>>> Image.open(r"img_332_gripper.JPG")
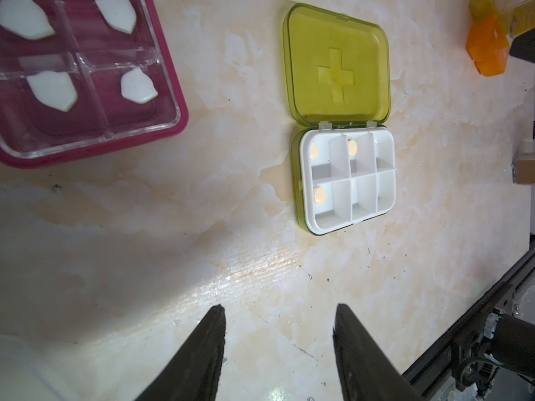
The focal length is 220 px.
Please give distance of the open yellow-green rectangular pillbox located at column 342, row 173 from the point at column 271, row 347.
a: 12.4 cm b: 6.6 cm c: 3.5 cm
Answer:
a
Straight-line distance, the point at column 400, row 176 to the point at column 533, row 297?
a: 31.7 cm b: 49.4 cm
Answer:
b
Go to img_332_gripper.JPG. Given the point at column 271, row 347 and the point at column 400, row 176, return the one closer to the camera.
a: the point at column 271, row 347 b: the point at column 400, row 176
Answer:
a
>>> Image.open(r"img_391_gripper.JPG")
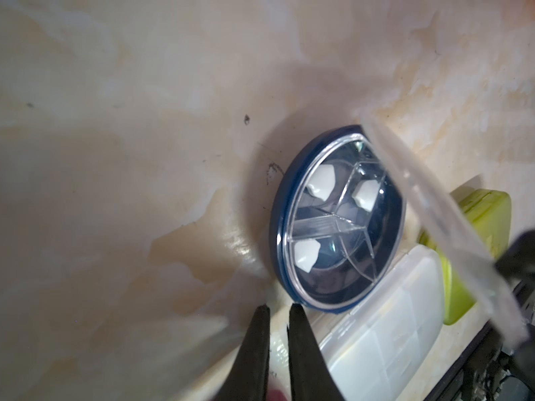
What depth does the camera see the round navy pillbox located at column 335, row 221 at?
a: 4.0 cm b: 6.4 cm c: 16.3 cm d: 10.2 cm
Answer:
d
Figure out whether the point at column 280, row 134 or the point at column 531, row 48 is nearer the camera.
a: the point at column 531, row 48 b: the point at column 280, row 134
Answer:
b
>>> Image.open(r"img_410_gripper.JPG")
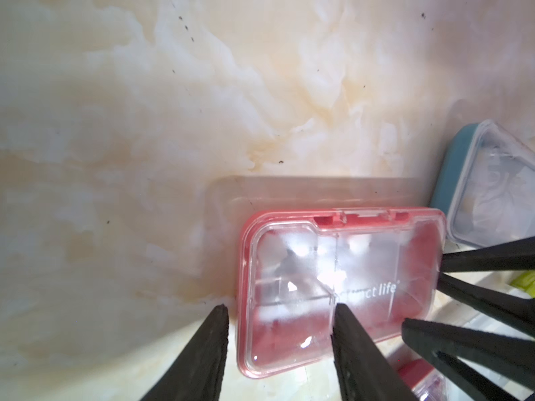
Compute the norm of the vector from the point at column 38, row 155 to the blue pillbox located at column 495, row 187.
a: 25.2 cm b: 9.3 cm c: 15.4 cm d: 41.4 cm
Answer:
a
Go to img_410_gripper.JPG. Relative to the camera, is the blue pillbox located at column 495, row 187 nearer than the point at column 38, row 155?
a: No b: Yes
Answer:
a
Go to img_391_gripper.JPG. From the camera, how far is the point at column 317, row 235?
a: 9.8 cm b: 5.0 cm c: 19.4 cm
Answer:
a
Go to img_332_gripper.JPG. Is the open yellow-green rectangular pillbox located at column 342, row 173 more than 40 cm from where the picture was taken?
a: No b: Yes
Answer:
a
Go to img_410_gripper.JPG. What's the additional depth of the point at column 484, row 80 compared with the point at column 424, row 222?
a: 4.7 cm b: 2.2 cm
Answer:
b
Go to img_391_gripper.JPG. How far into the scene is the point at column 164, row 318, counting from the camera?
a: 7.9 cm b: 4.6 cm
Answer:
a
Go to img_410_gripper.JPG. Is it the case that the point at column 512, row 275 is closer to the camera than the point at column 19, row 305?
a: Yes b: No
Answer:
b
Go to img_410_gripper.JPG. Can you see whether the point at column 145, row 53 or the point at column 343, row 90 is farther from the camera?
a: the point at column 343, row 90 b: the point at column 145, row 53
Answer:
a
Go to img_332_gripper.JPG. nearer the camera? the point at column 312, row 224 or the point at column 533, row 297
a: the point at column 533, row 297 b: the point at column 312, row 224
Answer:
b
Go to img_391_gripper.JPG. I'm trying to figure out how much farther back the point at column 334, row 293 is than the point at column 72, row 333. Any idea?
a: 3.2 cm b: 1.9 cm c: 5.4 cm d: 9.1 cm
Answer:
a
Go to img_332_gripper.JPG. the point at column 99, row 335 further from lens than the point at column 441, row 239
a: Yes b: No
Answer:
b
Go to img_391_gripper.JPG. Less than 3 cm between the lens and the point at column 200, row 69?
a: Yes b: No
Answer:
b
